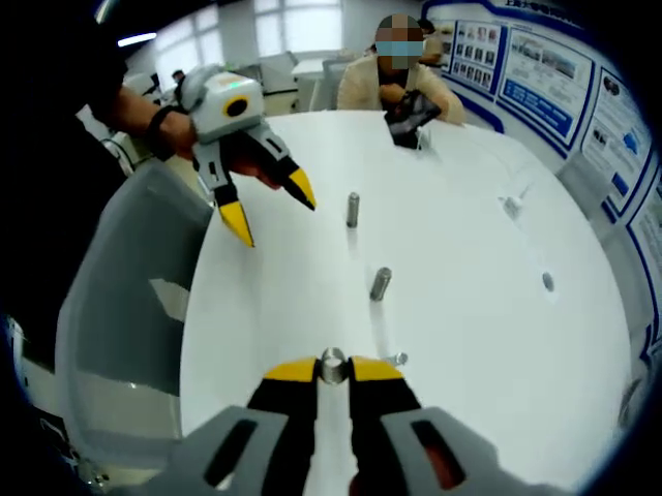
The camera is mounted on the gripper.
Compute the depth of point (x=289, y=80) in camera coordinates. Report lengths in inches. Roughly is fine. Relative to the camera, point (x=289, y=80) sits at a depth of 120in.
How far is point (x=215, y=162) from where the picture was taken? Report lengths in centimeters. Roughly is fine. The z-distance from the camera to point (x=215, y=162) is 18cm.
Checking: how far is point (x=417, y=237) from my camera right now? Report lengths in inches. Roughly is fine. From the viewpoint of this photo, point (x=417, y=237) is 12in away.
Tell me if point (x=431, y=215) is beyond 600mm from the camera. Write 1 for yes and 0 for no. 0
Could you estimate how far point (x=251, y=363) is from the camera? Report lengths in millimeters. Seen from the camera, point (x=251, y=363) lies at a depth of 208mm.
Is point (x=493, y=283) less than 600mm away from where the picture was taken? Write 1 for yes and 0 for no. 1
